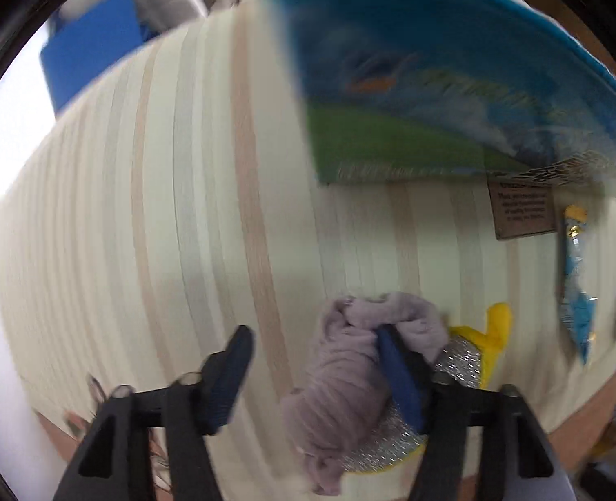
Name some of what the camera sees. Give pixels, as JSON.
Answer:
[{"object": "table", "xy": [149, 230]}, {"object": "crumpled grey cloth", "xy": [345, 377]}]

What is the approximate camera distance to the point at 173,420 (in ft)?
0.157

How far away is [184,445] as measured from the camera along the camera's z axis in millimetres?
40

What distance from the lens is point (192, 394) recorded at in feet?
0.202

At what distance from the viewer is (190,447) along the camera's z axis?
0.131 feet

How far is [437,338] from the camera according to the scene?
0.391 ft

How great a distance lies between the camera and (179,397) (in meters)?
0.058
